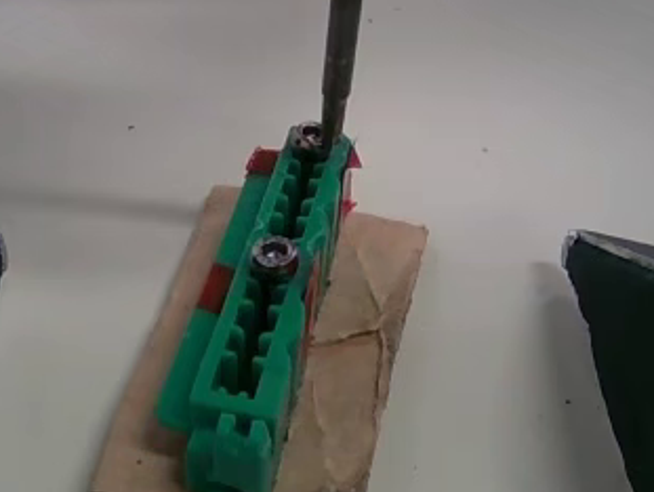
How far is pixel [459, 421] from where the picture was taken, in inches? 3.8
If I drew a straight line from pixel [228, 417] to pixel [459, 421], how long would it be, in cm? 2.9
